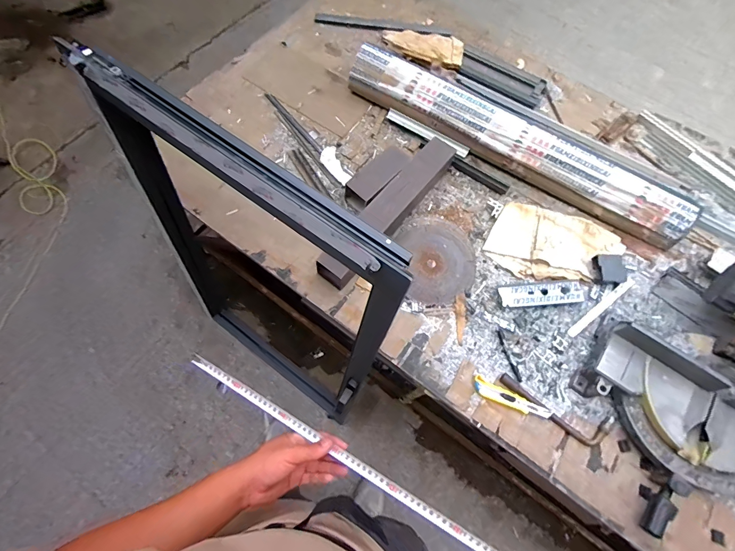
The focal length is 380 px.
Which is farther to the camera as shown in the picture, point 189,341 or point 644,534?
point 189,341

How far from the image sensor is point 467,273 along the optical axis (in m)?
1.028

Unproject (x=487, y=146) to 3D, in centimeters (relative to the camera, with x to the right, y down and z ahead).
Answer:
(34.6, -37.3, 109.5)

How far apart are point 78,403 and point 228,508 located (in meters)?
1.448

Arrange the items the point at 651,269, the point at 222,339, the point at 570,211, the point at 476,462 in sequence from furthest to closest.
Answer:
the point at 222,339
the point at 476,462
the point at 570,211
the point at 651,269

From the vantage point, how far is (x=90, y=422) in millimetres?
1537

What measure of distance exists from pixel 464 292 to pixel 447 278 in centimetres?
5.7

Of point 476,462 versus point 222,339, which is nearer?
point 476,462

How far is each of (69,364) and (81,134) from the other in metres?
1.120

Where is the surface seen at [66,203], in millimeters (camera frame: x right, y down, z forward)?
(-1493, -354, 1878)

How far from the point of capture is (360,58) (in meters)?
1.150

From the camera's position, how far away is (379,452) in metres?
1.490

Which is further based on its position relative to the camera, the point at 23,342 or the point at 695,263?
the point at 23,342

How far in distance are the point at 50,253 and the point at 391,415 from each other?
1.707m

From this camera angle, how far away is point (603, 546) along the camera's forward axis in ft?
4.086

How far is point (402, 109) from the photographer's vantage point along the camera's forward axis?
1146 mm

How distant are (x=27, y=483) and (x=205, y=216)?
1.354 metres

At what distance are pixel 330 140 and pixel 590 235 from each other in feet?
2.626

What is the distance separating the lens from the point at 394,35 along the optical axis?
1.317 metres

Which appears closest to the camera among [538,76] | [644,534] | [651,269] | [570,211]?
[644,534]

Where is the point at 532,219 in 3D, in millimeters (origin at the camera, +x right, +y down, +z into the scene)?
(470, -158, 1079)

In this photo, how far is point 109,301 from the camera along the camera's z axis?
168.9 centimetres

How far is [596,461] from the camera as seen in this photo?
0.834 meters
